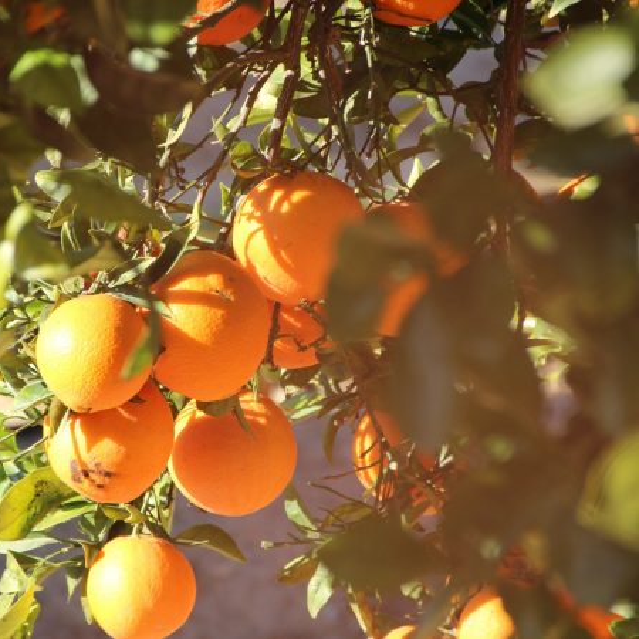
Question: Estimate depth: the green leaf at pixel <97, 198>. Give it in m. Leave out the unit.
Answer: 0.809

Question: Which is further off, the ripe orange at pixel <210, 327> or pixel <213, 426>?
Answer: pixel <213, 426>

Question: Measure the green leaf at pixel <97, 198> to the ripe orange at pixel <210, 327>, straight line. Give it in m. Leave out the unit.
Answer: 0.179

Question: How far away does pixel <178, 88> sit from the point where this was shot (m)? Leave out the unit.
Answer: 0.805

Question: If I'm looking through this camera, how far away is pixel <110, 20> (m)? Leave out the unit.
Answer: 0.728

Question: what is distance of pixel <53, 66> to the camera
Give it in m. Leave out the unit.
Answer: 0.765

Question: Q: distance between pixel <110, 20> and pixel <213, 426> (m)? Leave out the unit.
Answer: 0.447

